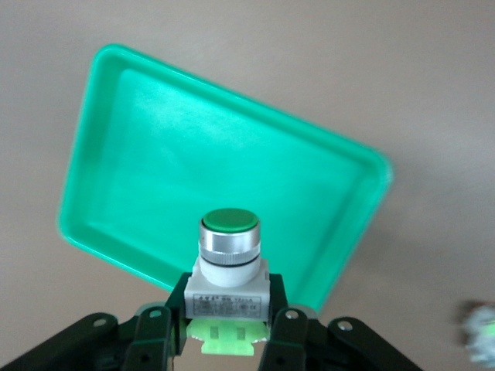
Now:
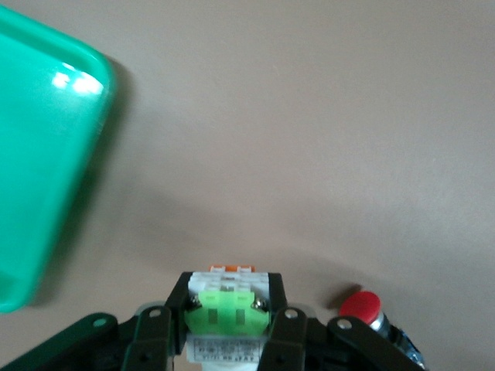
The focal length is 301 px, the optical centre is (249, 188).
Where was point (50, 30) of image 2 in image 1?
[343, 139]
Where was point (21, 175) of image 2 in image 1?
[291, 240]
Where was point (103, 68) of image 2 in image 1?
[389, 170]
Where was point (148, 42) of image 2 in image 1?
[412, 139]
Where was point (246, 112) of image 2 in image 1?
out of view
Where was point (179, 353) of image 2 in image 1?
on the gripper
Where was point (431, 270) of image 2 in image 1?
out of view
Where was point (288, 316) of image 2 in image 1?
on the gripper
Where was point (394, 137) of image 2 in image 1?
out of view
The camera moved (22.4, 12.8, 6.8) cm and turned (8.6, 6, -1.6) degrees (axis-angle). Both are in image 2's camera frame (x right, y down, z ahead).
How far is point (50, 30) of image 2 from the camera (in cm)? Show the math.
In image 1: (343, 139)
Lens distortion: small
With the camera's turn undone = (343, 139) rotated by (-8.6, -6, 1.6) degrees = (309, 187)
Parallax in x = 309 - 50 = 259 px
Pixels from centre = 309 - 249 = 60 px
Depth = (focal length * move right - pixels from centre * move ahead) / parallax = (301 * 22.4 - 60 * 6.8) / 259 = (6742.4 - 408) / 259 = 6334.4 / 259 = 24.5 cm
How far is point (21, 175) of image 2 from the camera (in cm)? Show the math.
In image 1: (291, 240)
Lens distortion: small
With the camera's turn undone = (291, 240) rotated by (-8.6, -6, 1.6) degrees = (258, 288)
Parallax in x = 258 - 21 = 237 px
Pixels from centre = 258 - 249 = 9 px
Depth = (focal length * move right - pixels from centre * move ahead) / parallax = (301 * 22.4 - 9 * 6.8) / 237 = (6742.4 - 61.2) / 237 = 6681.2 / 237 = 28.2 cm
